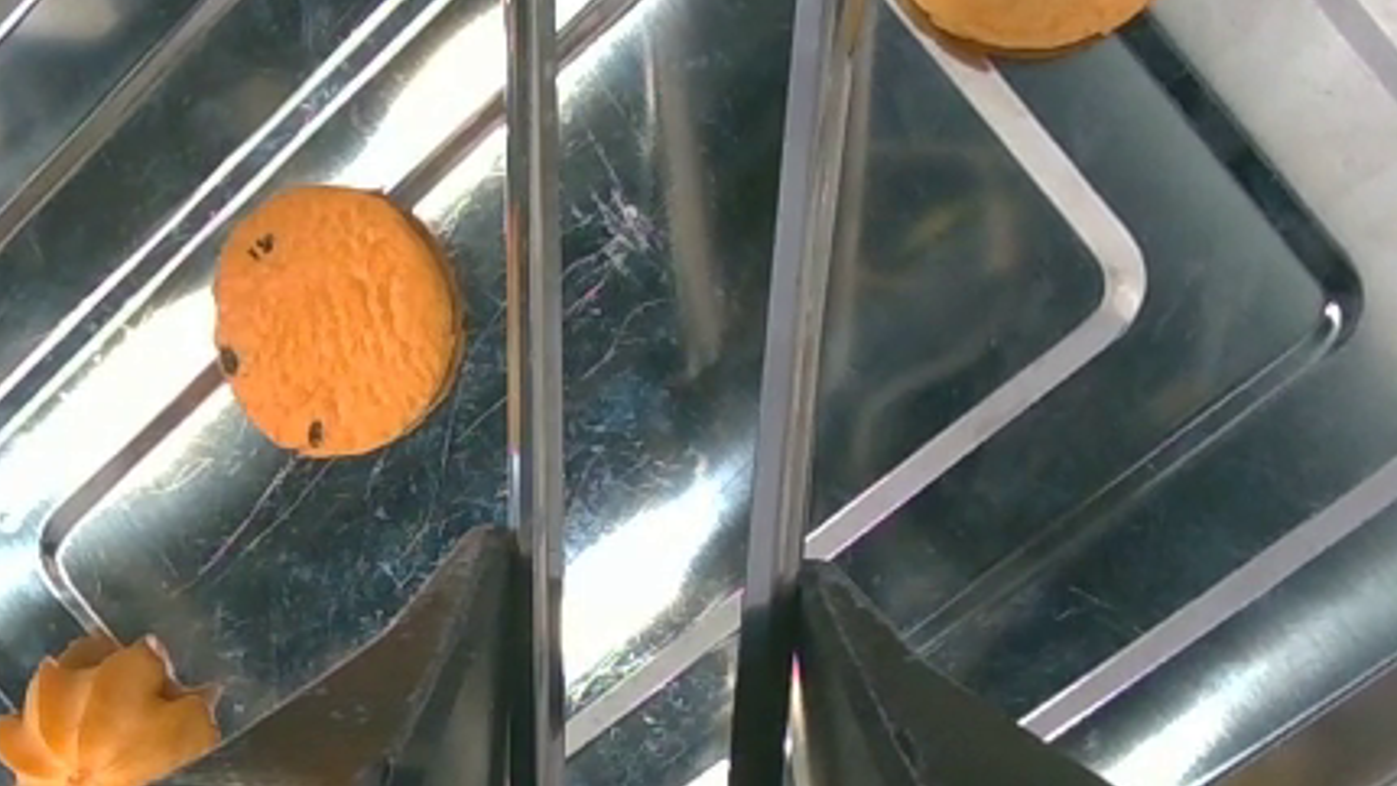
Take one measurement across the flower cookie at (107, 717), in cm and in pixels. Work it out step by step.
True size ≈ 3.1 cm
Edges: (12, 773), (175, 679)
Size in the image = √((175 − 12)² + (773 − 679)²) = 188 px
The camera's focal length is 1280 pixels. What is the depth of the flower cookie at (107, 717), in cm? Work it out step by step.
Distance = focal length × true size ÷ size in the image = 1280 × 3.1 ÷ 188 = 21.1 cm
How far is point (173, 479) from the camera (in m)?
0.221
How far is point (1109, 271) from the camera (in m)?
0.189
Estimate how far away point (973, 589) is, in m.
0.200
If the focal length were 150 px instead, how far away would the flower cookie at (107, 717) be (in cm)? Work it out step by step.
Distance = focal length × true size ÷ size in the image = 150 × 3.1 ÷ 188 = 2.5 cm
